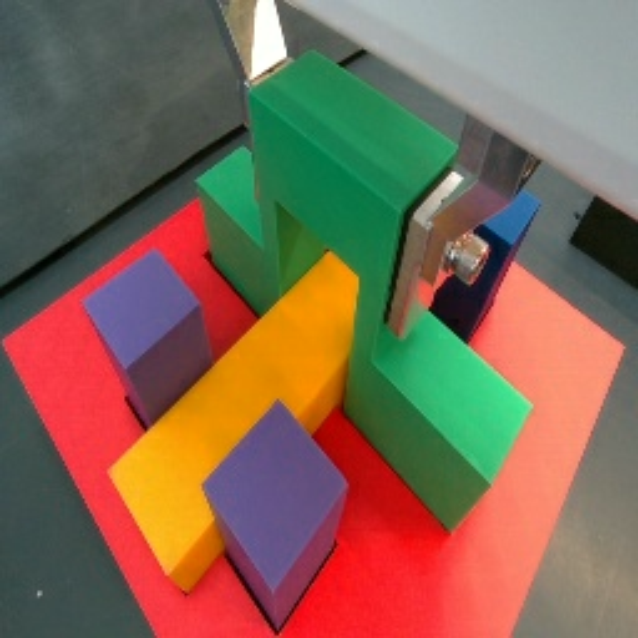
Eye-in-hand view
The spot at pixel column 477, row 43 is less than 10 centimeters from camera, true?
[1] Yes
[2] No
[1] Yes
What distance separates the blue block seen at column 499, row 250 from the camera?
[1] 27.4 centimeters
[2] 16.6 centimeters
[2] 16.6 centimeters
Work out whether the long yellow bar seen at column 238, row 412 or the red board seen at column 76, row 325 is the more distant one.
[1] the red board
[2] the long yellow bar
[1] the red board
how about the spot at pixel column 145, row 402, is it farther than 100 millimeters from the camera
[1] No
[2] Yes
[2] Yes
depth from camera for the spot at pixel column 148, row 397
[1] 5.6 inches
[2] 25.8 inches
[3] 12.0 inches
[1] 5.6 inches
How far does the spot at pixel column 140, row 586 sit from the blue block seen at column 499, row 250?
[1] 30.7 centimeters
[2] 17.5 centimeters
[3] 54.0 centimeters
[2] 17.5 centimeters
